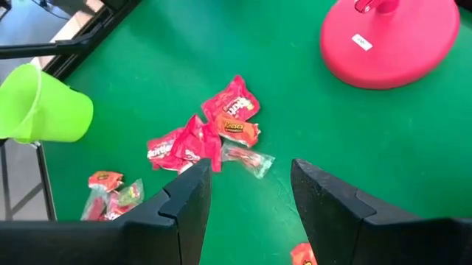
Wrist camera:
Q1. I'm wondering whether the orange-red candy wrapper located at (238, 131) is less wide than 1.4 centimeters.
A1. no

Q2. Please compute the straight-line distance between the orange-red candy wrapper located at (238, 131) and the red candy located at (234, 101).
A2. about 5.2 centimeters

